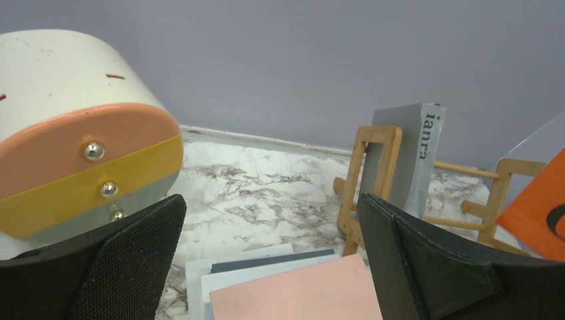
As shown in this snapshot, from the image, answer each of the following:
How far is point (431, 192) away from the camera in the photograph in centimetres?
72.4

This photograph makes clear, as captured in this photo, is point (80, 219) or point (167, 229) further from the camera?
point (80, 219)

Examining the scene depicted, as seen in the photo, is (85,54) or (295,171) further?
(295,171)

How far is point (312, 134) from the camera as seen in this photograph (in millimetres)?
695

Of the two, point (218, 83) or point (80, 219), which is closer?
point (80, 219)

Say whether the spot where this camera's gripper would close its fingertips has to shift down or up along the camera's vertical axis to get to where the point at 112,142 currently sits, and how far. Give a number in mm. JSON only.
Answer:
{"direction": "up", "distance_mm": 44}

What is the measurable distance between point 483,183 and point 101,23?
0.96 meters

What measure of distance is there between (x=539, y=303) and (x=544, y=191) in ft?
0.82

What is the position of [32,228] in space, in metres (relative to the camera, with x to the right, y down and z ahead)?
(-0.305, 0.078, 0.345)

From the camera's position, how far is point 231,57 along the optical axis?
1.728 feet

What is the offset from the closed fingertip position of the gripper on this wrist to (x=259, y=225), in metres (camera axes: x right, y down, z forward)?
(-0.041, 0.099, 0.398)

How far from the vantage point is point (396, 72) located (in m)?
0.57

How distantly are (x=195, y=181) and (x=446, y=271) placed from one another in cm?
54.6

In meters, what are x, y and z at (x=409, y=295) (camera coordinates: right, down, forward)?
(0.039, 0.042, 0.090)

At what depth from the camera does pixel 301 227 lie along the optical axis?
1.862 feet

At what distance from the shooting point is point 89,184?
35.5 cm

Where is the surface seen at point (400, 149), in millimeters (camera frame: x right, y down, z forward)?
(175, -21, 439)

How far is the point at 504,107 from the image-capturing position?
2.162 ft

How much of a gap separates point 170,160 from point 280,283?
0.872 feet

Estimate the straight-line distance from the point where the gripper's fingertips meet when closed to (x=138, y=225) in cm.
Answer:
6.6

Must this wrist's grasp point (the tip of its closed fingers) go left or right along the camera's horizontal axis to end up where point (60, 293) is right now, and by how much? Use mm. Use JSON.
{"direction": "left", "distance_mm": 44}

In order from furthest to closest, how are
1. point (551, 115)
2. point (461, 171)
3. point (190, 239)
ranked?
1. point (551, 115)
2. point (461, 171)
3. point (190, 239)

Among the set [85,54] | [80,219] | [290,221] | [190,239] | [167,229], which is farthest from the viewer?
[290,221]

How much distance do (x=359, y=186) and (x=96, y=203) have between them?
1.531 feet

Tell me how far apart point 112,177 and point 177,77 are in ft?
0.85

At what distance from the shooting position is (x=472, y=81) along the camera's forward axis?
0.59 meters

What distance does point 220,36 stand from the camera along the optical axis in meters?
0.49
